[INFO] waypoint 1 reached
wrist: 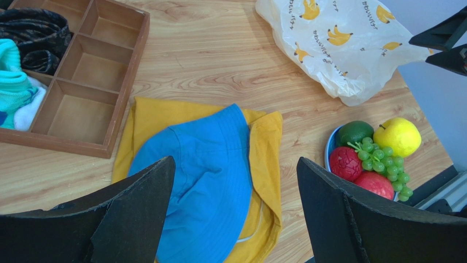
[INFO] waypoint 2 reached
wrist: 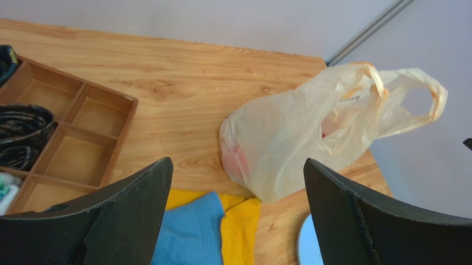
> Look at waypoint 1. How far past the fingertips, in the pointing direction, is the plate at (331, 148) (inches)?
8.8 inches
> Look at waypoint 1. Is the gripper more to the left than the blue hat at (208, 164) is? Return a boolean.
false
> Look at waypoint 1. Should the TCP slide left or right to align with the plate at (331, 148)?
right
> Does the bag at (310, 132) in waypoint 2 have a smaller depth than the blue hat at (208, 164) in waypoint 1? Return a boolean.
true
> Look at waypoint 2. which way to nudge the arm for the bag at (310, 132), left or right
right
